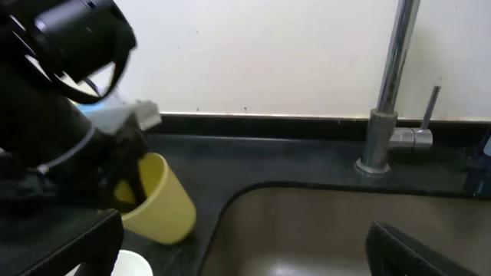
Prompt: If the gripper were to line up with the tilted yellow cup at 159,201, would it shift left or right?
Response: Left.

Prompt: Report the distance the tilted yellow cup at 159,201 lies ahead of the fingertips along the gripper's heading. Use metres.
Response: Around 0.114 meters forward.

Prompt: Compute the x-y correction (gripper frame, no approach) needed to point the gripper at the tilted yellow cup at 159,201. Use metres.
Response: It's 0.085 meters left and 0.095 meters down in the gripper's frame.

